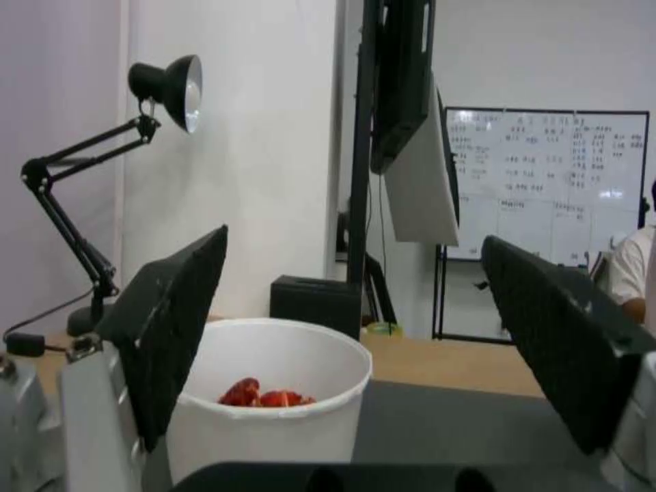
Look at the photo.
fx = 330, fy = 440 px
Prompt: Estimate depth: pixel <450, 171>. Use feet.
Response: 6.3ft

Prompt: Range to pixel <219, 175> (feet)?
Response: 2.9ft

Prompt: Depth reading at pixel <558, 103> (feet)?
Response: 9.0ft

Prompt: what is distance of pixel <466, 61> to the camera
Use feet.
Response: 9.1ft

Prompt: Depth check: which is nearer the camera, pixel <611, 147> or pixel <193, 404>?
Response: pixel <193, 404>

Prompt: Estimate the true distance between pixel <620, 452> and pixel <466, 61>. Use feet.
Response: 10.3ft

